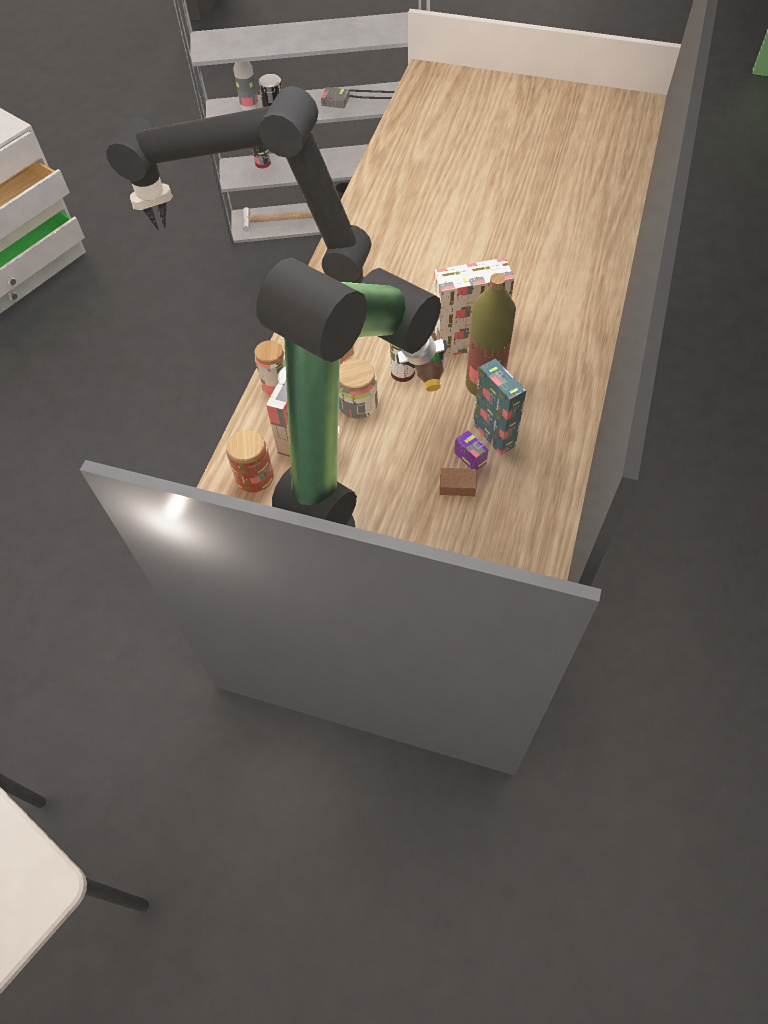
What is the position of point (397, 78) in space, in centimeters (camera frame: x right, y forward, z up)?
(6.1, 362.4, 197.4)

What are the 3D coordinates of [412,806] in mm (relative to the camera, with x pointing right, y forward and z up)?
(71, 1985, -734)

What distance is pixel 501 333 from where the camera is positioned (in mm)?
1622

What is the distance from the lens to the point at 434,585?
1234 millimetres

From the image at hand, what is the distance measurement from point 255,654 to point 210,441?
0.996 metres

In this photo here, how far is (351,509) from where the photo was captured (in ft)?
4.980

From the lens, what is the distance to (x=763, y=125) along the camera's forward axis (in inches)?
132.78

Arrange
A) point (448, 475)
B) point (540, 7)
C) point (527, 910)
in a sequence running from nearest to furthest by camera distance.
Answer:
1. point (448, 475)
2. point (527, 910)
3. point (540, 7)

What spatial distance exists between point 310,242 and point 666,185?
1.820m

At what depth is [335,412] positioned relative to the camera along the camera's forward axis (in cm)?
129.3

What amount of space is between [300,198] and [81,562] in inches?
68.37

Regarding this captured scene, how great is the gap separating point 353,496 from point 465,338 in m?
0.551

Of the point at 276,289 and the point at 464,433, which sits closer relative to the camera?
the point at 276,289

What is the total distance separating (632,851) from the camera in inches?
75.51

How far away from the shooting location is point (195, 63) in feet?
8.151

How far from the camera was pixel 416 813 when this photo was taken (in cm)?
197.6

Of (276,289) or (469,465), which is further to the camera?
(469,465)
